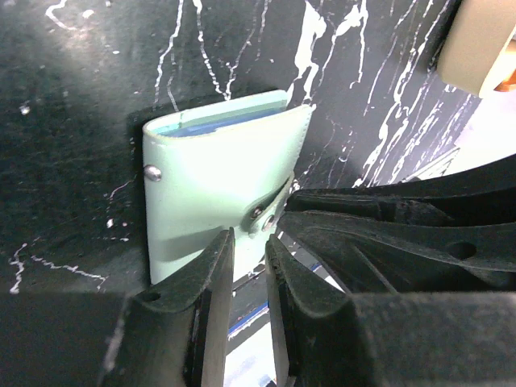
what's the side-to-side gap from the fingers to the card holder at 211,181
Give it in inches. Answer in a sentence.

The lateral offset of the card holder at 211,181 from the gripper fingertips is 0.5 inches left.

